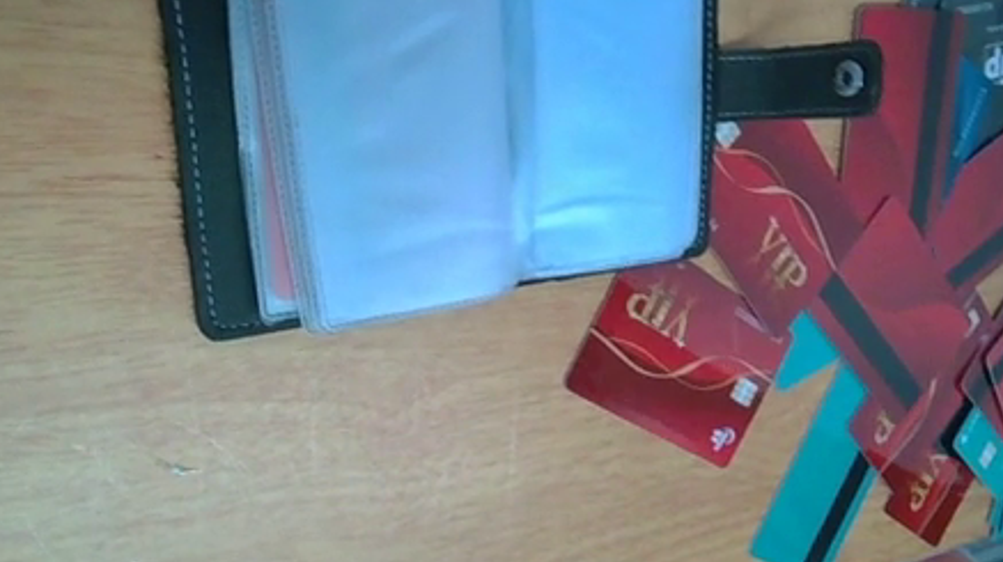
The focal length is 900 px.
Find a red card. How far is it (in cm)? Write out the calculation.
Location: (678, 361)
Edges: (644, 426), (716, 283)
Span in pixels = √((716 - 644)² + (426 - 283)²) = 160 px
True span ≈ 5.2 cm
Depth = focal length × true span / span in pixels = 900 × 5.2 / 160 = 29.2 cm
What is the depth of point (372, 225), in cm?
21.3
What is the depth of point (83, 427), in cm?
20.4
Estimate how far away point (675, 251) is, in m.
0.27
